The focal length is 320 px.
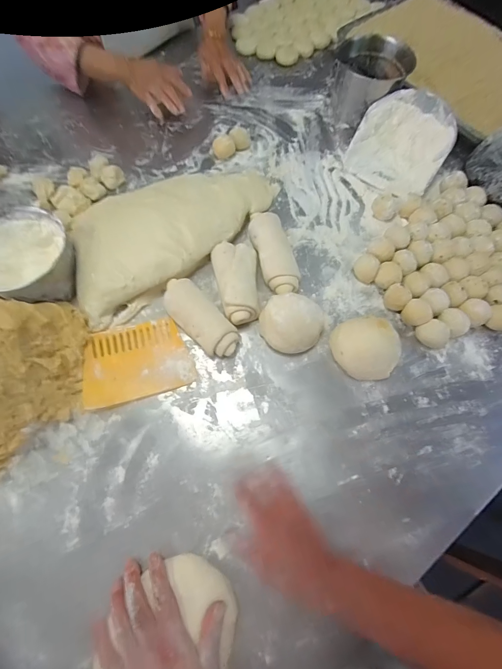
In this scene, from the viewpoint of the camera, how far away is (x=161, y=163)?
677 millimetres

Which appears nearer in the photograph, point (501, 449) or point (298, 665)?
point (298, 665)

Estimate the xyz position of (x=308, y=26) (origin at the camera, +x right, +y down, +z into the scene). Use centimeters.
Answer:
(15.3, -82.1, 84.8)

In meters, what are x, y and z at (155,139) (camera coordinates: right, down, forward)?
(-0.212, -0.431, 0.703)

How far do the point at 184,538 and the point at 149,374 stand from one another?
231mm

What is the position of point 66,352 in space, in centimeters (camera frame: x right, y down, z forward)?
(-27.5, 2.7, 47.3)

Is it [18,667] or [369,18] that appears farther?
[369,18]

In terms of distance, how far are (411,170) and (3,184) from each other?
0.842 metres

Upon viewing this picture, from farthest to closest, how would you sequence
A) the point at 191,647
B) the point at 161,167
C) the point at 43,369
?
the point at 161,167, the point at 43,369, the point at 191,647

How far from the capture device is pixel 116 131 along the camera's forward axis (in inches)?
28.41

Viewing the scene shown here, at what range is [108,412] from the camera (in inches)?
18.85

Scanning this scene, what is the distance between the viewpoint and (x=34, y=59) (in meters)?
0.693

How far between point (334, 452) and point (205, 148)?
65.6cm

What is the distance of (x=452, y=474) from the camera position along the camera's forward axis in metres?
0.455

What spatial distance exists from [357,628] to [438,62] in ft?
3.788

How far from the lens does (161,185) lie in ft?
1.957

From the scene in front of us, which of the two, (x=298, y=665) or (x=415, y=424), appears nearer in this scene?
(x=298, y=665)

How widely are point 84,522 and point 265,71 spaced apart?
1016 mm

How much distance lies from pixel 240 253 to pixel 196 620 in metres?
0.506

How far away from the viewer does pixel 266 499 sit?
408 millimetres

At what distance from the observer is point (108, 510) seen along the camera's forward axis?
435 mm

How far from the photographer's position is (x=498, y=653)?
0.911 ft

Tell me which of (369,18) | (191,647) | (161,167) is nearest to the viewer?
(191,647)
